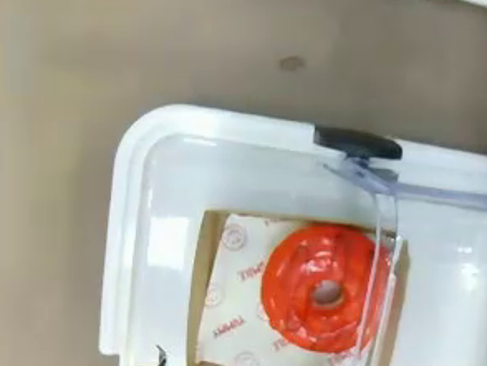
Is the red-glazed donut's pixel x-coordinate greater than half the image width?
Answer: yes
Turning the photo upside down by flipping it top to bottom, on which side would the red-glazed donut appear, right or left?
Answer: right
